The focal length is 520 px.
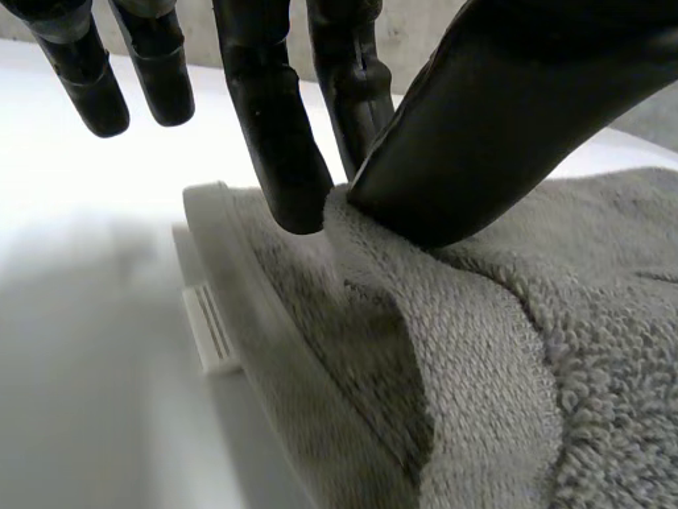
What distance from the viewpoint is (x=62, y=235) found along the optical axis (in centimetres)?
20.1

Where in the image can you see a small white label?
[210,330]

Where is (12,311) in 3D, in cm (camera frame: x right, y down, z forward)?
(-10.0, 1.8, 15.5)

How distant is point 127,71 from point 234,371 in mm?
449

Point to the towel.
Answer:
[496, 383]

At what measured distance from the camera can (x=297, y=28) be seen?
642mm

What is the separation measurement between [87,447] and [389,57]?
67.2cm

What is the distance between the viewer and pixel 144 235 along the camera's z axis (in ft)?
0.704

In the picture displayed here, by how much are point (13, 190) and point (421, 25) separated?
1.966 feet

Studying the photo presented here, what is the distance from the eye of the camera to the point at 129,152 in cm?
30.3

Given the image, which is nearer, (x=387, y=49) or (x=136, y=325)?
(x=136, y=325)

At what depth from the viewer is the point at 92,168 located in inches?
10.57

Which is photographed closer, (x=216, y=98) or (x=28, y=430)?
(x=28, y=430)

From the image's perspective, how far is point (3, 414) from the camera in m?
0.123

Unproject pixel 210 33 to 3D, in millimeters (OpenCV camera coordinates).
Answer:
(-152, -261, 612)

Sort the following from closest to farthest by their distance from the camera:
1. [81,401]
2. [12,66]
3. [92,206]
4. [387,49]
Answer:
1. [81,401]
2. [92,206]
3. [12,66]
4. [387,49]

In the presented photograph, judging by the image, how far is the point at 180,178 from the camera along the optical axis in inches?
10.98

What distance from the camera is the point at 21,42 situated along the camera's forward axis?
542 millimetres
